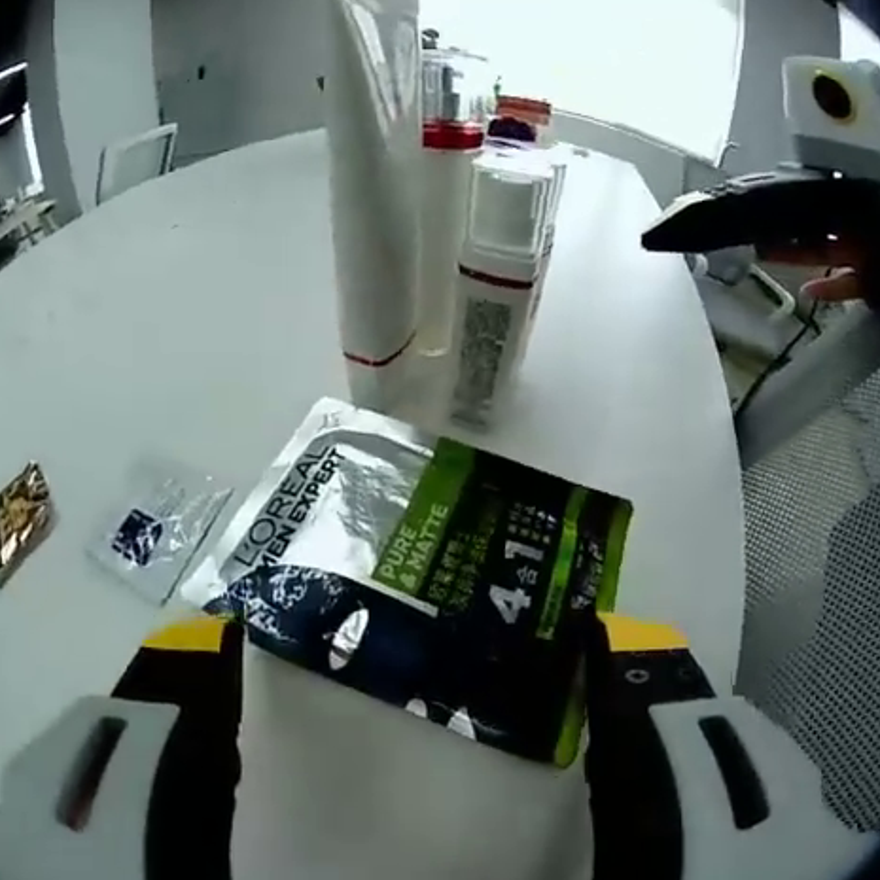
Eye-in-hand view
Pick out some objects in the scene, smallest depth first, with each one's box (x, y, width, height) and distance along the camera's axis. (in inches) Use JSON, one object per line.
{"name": "white bottle", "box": [450, 151, 104, 275], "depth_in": 5.0}
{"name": "clear plastic packet", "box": [180, 399, 452, 367], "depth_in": 5.6}
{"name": "clear plastic packet", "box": [87, 458, 146, 146], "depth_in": 6.3}

